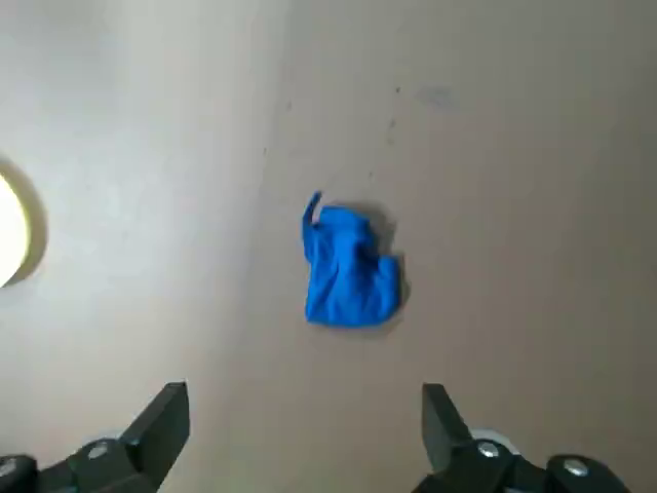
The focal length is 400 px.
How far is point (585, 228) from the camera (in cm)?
46.8
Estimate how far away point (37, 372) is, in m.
0.555
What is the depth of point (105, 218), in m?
0.502
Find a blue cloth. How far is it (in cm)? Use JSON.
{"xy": [354, 282], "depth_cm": 46.9}
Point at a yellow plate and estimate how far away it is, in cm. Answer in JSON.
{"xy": [14, 228], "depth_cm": 51.1}
